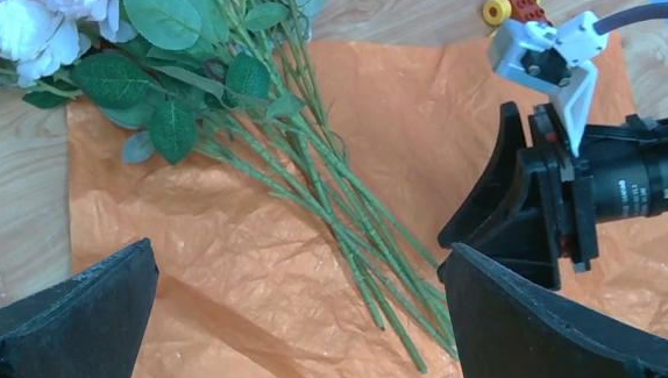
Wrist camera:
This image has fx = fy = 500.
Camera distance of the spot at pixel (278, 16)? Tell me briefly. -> Looks like 36.3 centimetres.
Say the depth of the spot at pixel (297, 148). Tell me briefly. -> Looks like 40.2 centimetres.
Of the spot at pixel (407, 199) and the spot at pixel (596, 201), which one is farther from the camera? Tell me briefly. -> The spot at pixel (407, 199).
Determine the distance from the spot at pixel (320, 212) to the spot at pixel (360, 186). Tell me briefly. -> Around 4.1 centimetres.
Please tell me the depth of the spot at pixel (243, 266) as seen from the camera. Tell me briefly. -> Approximately 36.5 centimetres.
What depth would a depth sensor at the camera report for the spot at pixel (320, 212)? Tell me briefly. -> Somewhere near 39.3 centimetres.
